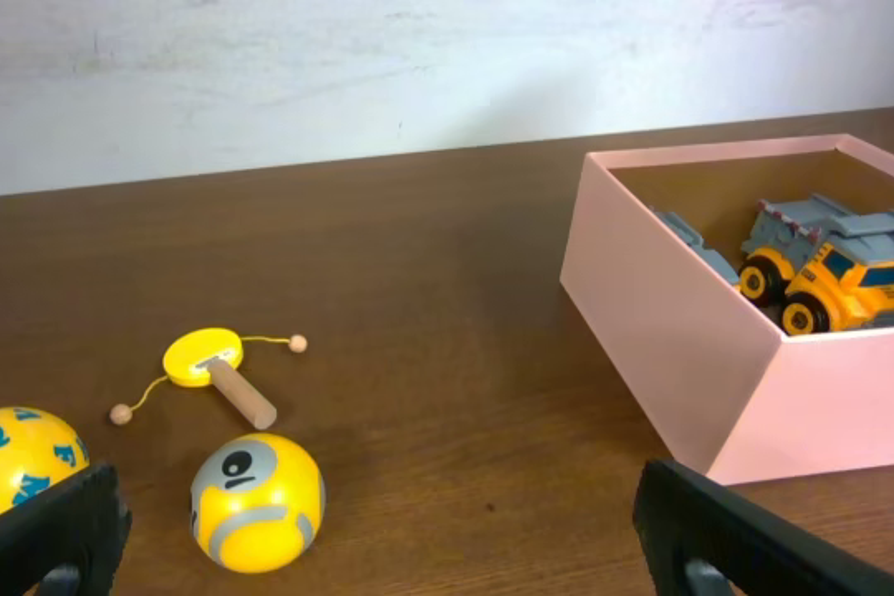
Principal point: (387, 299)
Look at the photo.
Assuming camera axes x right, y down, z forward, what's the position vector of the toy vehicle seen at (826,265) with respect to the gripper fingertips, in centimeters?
27.0, -5.4, 22.9

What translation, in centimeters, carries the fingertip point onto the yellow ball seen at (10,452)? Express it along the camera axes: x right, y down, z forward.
-15.7, 3.1, 12.8

